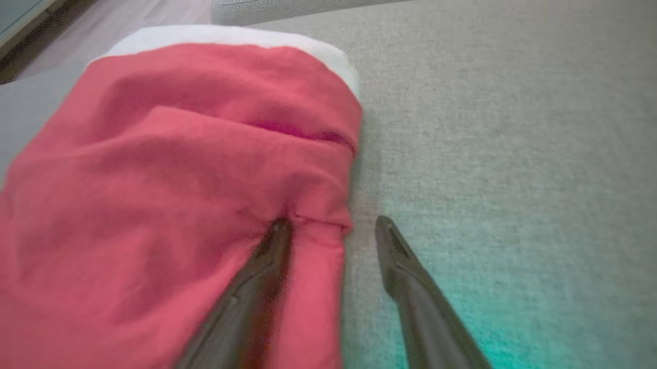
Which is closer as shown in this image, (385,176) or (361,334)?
(361,334)

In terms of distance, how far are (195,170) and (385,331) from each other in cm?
8.6

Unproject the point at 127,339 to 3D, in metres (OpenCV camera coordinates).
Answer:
(-0.057, 0.038, 0.070)

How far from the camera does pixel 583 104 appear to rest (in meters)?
0.126

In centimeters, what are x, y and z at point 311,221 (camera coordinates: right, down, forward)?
(-0.6, 0.6, 9.4)

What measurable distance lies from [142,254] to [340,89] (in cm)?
8.9

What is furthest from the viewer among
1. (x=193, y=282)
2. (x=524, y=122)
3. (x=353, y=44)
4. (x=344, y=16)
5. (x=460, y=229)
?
(x=344, y=16)

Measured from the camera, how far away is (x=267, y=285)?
0.080 meters

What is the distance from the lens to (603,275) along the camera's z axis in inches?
3.52

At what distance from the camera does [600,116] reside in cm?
12.1

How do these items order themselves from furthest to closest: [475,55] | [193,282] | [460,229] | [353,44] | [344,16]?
[344,16] > [353,44] > [475,55] > [460,229] > [193,282]

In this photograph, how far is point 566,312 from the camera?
0.086m

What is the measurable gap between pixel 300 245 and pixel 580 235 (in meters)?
0.111

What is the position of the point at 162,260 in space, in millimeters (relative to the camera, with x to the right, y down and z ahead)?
(-51, 17, 77)

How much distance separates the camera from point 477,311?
9.1cm

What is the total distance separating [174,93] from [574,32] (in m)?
0.240

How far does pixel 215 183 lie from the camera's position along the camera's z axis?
0.082 m

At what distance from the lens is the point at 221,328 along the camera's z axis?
0.065 m

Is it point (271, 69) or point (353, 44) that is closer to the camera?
point (271, 69)

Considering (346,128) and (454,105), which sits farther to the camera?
(454,105)

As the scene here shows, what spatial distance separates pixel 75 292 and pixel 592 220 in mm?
186

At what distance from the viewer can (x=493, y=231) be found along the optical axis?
0.103 m
